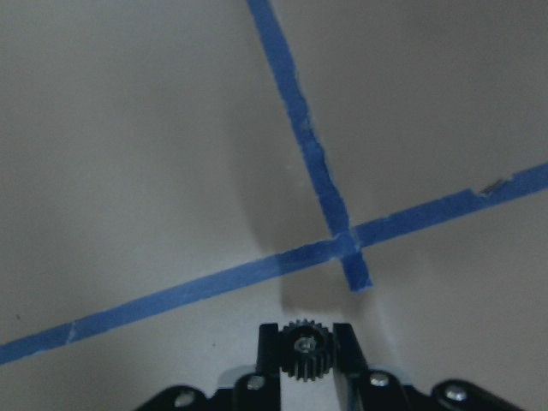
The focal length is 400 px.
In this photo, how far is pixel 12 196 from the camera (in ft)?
0.62

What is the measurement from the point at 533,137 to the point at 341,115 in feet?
0.25

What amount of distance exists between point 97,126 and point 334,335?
0.447 feet

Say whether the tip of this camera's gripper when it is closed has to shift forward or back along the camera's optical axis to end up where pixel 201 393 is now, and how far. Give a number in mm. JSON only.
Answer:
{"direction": "back", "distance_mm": 52}

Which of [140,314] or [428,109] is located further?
[140,314]

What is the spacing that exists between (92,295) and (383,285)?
0.444 ft

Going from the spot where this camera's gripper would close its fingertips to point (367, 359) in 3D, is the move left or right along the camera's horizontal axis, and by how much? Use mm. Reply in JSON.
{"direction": "right", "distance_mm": 29}

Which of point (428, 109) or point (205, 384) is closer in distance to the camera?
point (428, 109)

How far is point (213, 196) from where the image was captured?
17.6cm

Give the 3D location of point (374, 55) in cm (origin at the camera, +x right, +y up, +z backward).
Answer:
(4.0, 6.0, -16.0)

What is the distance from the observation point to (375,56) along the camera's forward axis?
0.16m

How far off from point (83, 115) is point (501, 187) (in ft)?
0.60

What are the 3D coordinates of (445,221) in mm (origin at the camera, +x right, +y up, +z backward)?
(70, -7, -164)

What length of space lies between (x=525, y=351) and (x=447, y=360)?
0.104 feet

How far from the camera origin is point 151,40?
0.17m

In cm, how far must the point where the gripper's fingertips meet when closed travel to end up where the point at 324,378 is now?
3.0

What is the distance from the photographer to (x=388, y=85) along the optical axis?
0.16 m

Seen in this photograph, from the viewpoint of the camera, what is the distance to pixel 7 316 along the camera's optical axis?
0.20m

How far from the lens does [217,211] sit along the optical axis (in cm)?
17.7

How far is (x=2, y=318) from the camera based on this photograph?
0.20m

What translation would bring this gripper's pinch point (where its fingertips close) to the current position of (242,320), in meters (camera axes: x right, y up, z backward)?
(-0.027, 0.005, -0.022)

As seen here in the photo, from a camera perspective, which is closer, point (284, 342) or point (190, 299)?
point (284, 342)

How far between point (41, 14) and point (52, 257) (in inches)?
4.39

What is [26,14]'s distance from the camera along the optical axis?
0.583 feet

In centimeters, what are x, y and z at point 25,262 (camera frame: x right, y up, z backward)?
(-12.2, -2.8, -19.4)
